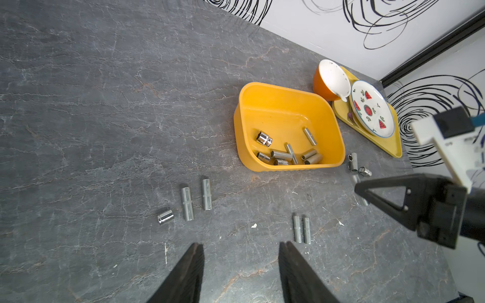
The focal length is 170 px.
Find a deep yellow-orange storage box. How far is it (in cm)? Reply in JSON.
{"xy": [275, 105], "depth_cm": 39.4}
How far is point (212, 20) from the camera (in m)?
0.434
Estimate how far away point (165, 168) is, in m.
0.279
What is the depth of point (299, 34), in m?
0.558
